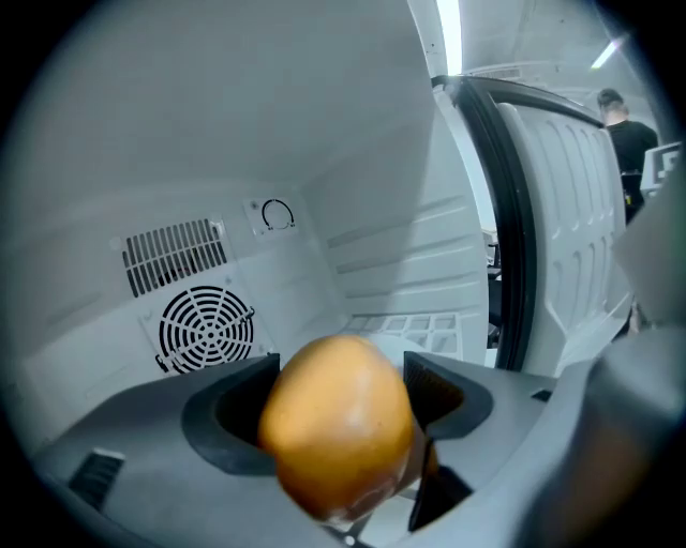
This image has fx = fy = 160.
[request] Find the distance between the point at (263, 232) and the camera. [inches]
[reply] I'd estimate 6.7 in.
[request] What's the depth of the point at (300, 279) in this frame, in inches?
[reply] Somewhere near 8.0 in.
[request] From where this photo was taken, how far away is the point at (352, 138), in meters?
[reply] 0.140 m.
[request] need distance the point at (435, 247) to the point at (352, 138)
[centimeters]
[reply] 14.8 cm or so.
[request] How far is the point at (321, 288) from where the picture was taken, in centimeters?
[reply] The camera is 23.1 cm from the point at (321, 288).
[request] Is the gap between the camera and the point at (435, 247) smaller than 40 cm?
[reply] yes
